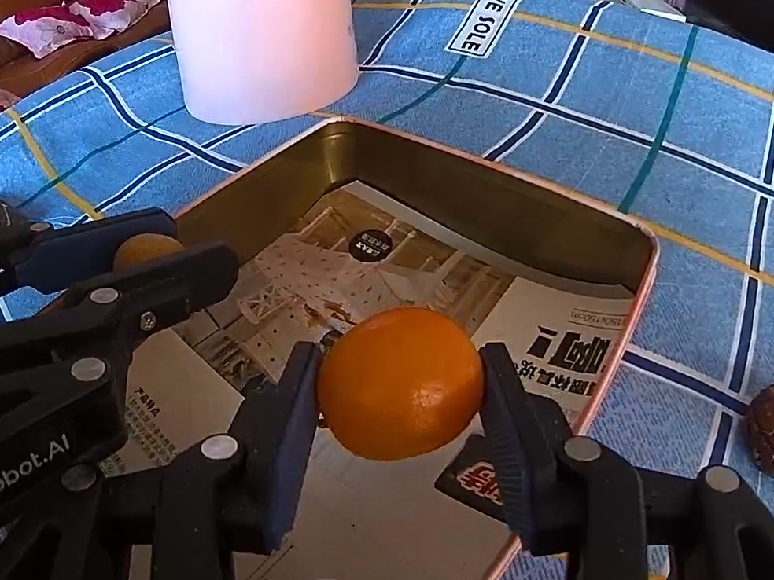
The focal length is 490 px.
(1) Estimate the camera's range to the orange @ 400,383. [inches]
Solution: 3.9
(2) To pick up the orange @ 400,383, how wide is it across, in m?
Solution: 0.038
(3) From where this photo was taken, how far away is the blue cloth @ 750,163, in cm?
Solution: 24.0
